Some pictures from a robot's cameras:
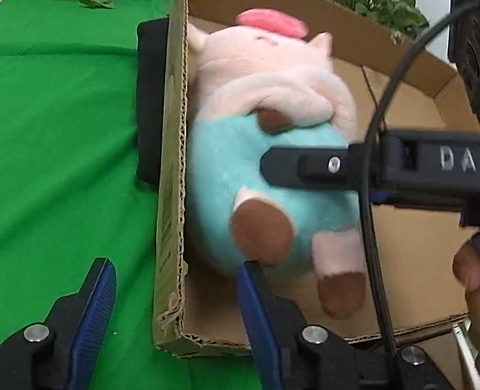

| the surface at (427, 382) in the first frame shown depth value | 6.5 cm |
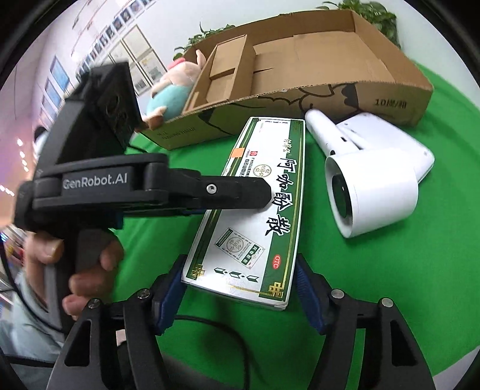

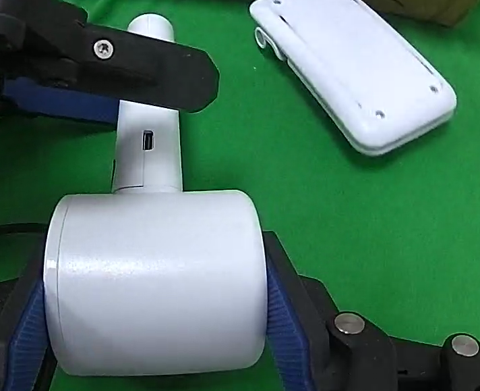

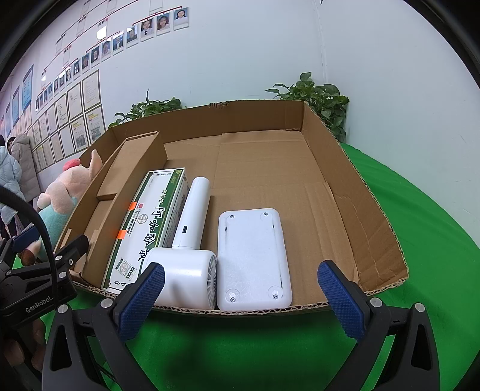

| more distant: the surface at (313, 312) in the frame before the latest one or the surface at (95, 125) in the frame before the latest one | the surface at (95, 125) in the frame before the latest one |
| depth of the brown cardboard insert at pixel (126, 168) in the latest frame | 24.0 cm |
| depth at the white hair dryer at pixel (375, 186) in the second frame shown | 8.3 cm |
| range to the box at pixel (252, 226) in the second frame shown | 10.2 cm |
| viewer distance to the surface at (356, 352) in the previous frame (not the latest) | 7.8 cm |
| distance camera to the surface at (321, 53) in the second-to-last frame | 19.0 cm |
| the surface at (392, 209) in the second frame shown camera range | 8.2 cm |
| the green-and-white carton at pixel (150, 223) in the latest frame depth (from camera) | 18.7 cm |
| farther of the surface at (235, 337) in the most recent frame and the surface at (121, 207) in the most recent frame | the surface at (121, 207) in the most recent frame |
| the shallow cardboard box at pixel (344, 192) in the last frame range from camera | 20.6 cm |
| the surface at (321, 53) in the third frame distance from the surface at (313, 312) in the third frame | 13.8 cm |
